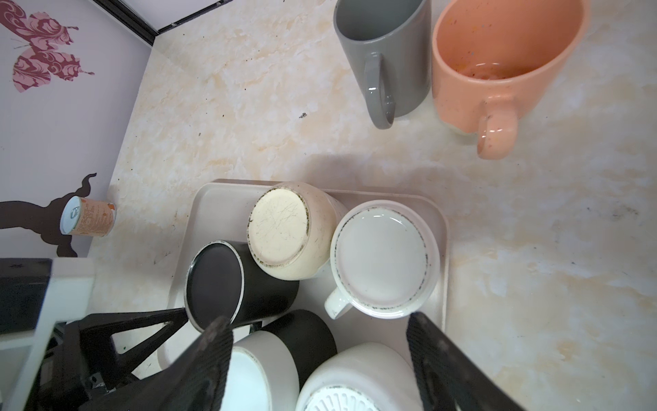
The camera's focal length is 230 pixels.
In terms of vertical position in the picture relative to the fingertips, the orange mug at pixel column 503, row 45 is further up.
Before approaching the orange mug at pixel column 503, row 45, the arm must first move 0.178 m to the right and 0.108 m up.
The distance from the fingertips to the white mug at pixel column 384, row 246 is 0.094 m.
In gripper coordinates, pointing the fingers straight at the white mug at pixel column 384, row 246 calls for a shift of 0.051 m to the right and 0.022 m down.
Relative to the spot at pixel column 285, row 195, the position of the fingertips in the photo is lower.
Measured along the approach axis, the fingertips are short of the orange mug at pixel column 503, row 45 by 0.190 m.
